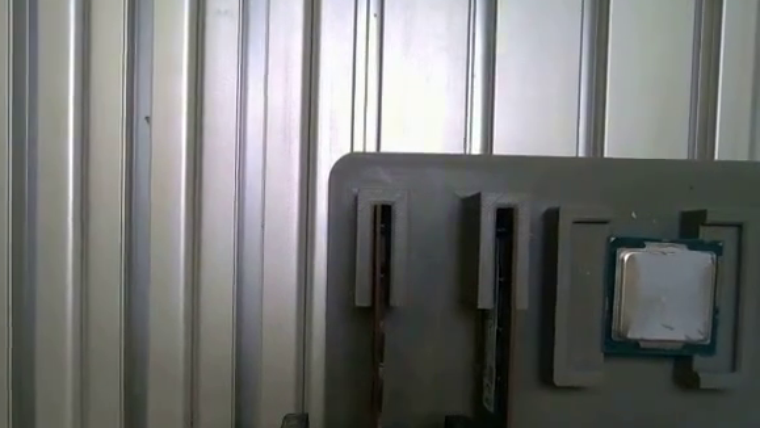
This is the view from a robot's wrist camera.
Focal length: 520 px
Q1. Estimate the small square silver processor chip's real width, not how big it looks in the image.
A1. About 32 millimetres.

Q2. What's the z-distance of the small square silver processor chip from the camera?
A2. 162 millimetres.

